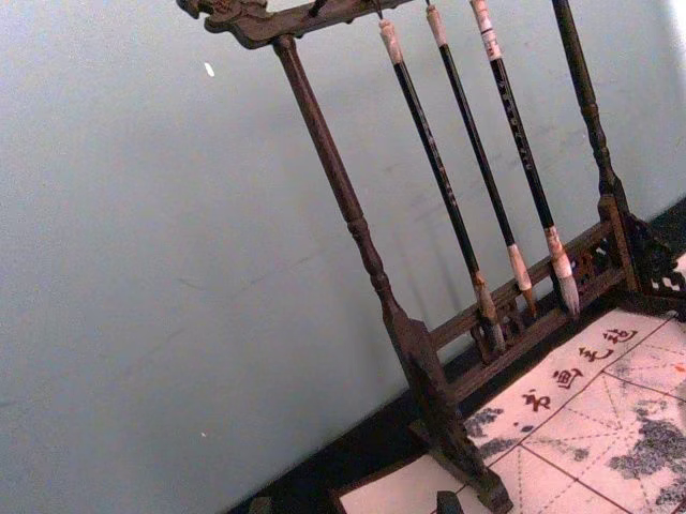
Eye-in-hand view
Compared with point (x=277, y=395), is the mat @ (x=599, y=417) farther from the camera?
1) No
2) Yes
1
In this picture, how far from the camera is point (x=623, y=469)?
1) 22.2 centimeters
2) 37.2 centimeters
1
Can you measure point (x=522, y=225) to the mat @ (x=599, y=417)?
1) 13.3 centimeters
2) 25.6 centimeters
2
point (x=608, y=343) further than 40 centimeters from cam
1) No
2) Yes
1
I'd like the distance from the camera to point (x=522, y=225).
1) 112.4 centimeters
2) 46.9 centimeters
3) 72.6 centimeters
2
